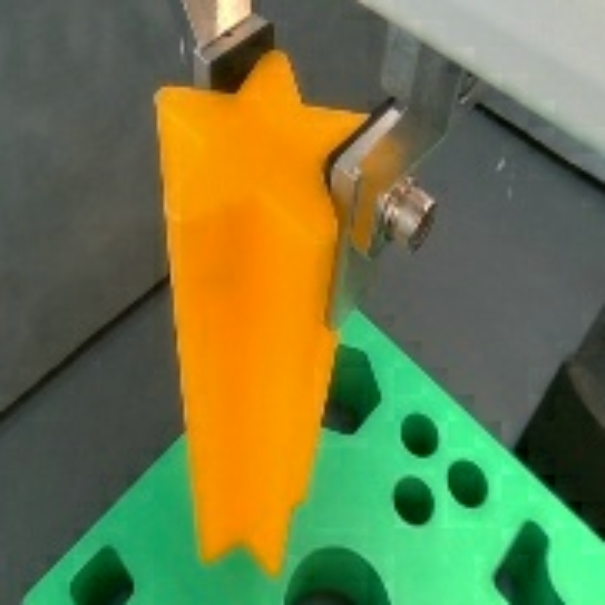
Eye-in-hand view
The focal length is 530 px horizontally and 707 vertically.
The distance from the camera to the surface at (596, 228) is 48.3 cm.
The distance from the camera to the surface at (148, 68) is 41.2 cm.
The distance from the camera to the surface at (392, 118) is 11.6 cm.
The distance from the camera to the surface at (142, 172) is 40.9 cm.
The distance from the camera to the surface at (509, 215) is 48.5 cm.
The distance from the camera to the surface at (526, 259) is 45.9 cm.
